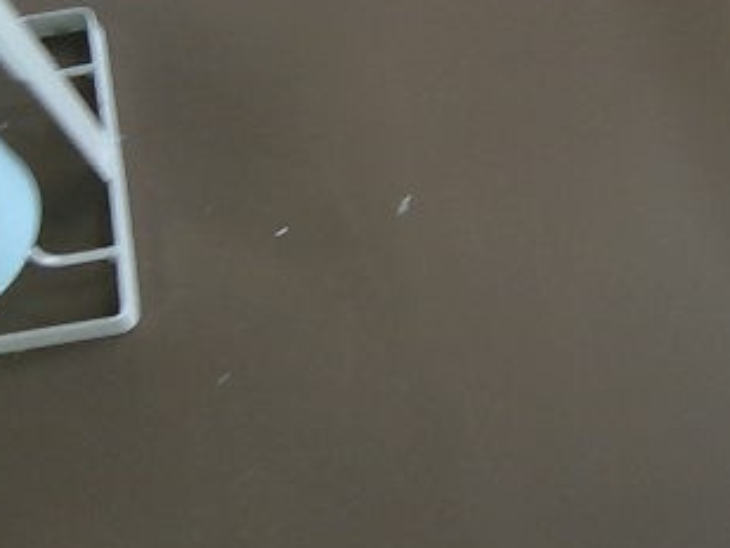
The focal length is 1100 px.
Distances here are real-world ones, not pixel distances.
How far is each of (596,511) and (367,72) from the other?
0.19 metres

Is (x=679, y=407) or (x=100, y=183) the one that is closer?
(x=679, y=407)

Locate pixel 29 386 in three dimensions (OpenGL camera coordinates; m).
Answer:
(-0.117, -0.039, -0.408)

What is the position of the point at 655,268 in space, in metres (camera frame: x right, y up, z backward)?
(0.109, 0.002, -0.404)

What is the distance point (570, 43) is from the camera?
1.431ft

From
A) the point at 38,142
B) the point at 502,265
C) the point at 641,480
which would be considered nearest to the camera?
the point at 641,480

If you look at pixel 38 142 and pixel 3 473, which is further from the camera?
pixel 38 142

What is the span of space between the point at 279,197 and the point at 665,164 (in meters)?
0.15

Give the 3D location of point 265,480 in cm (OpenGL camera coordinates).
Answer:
(-3.3, -7.1, -39.1)

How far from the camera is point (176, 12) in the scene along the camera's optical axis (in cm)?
45.3

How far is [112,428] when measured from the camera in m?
0.40

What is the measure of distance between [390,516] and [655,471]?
0.306ft

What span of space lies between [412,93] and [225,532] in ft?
0.58

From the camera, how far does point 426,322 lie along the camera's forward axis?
0.40 metres

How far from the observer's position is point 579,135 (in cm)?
42.3

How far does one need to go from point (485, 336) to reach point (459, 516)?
6.4cm

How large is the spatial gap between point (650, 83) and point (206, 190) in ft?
0.59

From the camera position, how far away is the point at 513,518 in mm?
381

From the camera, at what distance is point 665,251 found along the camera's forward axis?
406 mm

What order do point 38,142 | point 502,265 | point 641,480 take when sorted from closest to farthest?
point 641,480
point 502,265
point 38,142

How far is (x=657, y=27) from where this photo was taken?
43.6 centimetres

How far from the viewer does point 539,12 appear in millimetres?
441

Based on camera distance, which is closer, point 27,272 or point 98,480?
point 98,480
